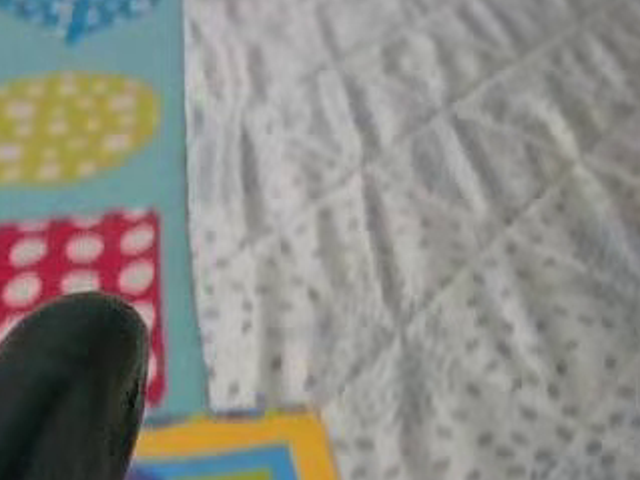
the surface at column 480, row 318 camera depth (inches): 16
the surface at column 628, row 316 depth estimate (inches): 16
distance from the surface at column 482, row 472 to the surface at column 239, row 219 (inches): 8
